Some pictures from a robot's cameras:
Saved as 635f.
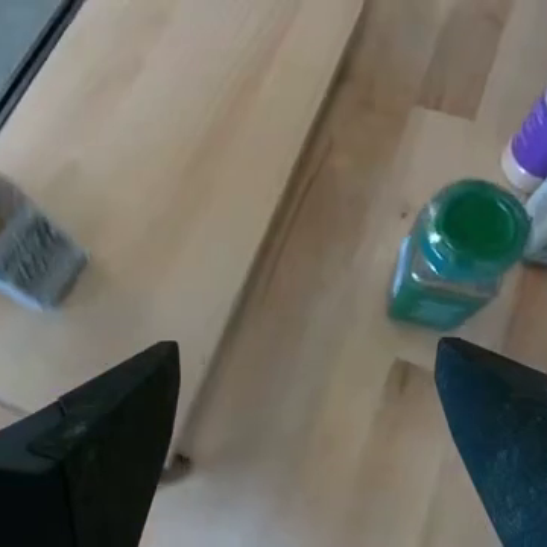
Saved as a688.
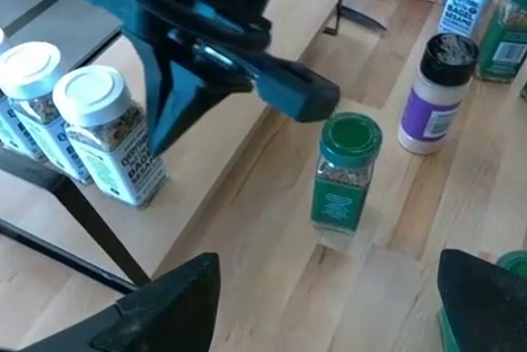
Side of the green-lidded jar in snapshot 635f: right.
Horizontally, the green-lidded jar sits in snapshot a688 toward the right.
